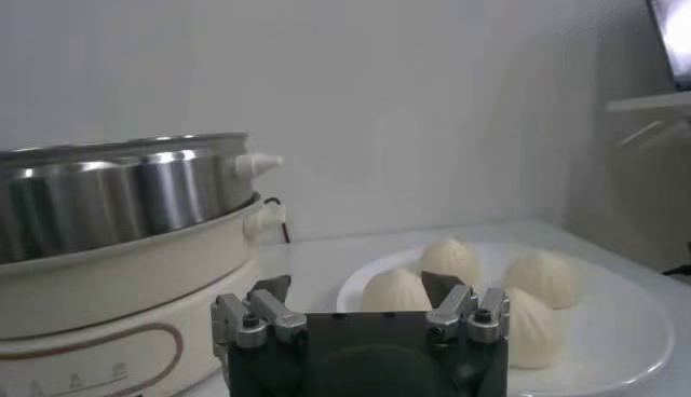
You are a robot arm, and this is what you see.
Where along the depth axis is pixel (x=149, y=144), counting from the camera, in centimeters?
28.0 cm
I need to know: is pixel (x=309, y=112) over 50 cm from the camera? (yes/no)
yes
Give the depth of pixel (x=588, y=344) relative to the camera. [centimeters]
32.0 cm
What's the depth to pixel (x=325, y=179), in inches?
28.4 in
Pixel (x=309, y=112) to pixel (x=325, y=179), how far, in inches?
5.3 in
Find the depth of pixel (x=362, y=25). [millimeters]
653 mm
